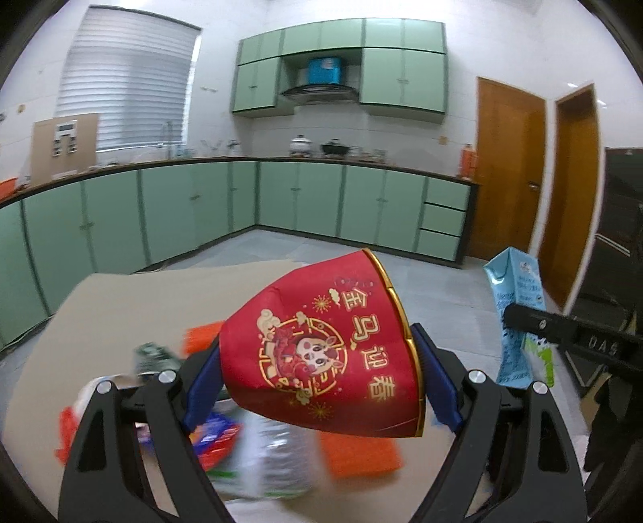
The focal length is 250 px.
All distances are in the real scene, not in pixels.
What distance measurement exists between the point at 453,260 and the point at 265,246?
167.2 cm

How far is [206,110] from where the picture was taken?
6.738 feet

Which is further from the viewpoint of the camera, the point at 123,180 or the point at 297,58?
the point at 297,58

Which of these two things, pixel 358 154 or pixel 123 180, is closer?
pixel 123 180

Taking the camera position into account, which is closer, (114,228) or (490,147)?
(114,228)

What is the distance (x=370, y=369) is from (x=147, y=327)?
358 mm

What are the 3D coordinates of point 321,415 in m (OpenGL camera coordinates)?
(-0.001, -0.059, -0.084)

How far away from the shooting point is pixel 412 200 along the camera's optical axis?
76.97 inches

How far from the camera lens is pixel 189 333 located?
0.24 metres

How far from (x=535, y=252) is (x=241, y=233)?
322.3 centimetres

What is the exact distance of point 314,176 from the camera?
2.21 metres

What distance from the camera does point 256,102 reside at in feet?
7.37

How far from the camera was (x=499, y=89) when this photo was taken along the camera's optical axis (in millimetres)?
1624

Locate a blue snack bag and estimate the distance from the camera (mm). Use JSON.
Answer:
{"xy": [212, 434], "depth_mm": 145}

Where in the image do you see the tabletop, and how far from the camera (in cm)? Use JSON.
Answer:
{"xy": [133, 305], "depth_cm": 33.5}

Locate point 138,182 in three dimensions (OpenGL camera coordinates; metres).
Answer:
(-1.213, 0.534, -1.214)

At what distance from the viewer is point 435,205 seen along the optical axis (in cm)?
189.2

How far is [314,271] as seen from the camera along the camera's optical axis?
0.12 meters

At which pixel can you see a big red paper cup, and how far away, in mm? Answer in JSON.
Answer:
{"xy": [325, 354], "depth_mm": 90}

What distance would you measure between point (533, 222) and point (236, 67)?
3.90m
